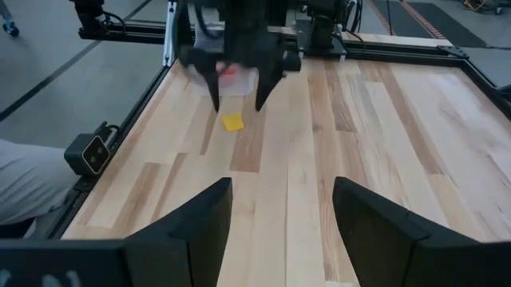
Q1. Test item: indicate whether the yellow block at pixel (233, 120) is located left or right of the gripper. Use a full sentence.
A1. Relative to the end effector, the yellow block at pixel (233, 120) falls on the left.

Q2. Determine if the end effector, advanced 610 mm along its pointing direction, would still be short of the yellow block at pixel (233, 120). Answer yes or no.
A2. No

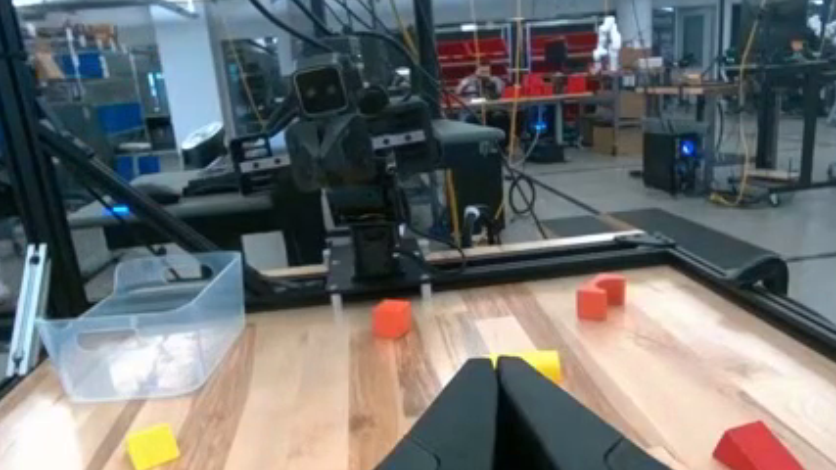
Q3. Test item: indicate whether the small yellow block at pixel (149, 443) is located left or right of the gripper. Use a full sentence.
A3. Relative to the end effector, the small yellow block at pixel (149, 443) falls on the left.

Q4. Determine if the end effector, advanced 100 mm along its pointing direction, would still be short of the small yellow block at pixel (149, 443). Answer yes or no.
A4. Yes

